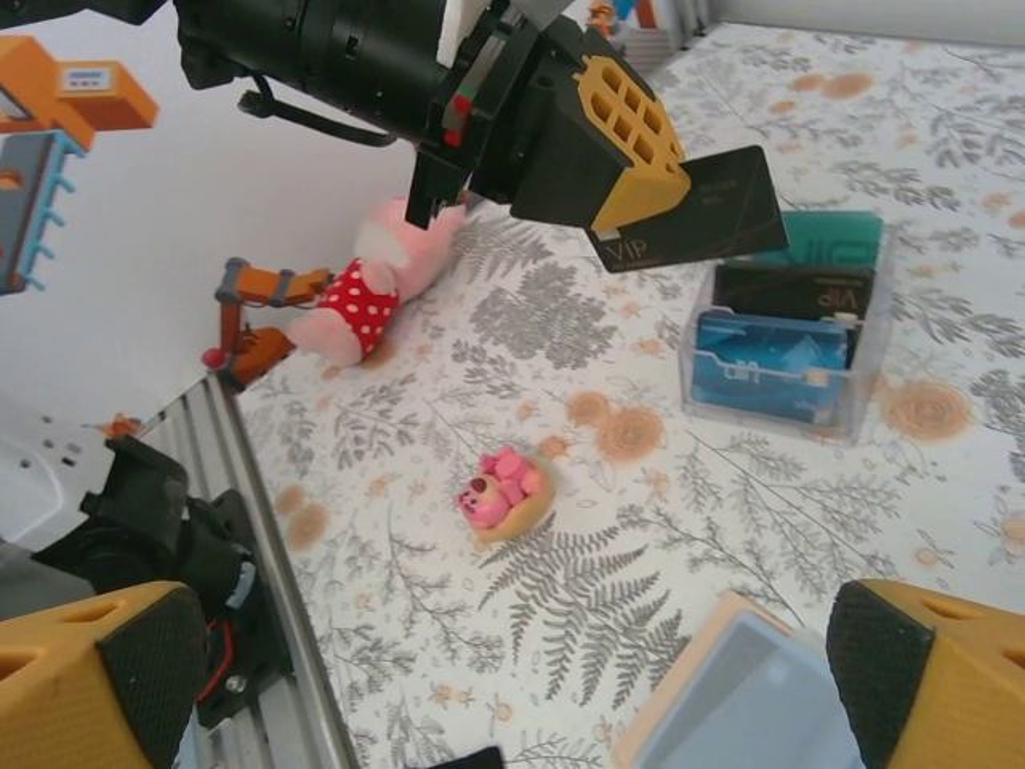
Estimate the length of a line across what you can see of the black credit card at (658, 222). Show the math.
True span: about 8.0 cm
Endpoints: (591, 239), (775, 195)
Span in pixels = sqrt((775 - 591)^2 + (239 - 195)^2) = 189 px
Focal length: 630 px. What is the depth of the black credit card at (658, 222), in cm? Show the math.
Depth = focal length * true span / span in pixels = 630 * 8.0 / 189 = 26.7 cm
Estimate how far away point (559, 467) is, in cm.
43.8
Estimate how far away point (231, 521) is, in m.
0.537
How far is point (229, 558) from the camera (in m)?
0.465
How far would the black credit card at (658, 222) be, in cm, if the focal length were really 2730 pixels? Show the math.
Depth = focal length * true span / span in pixels = 2730 * 8.0 / 189 = 115.6 cm
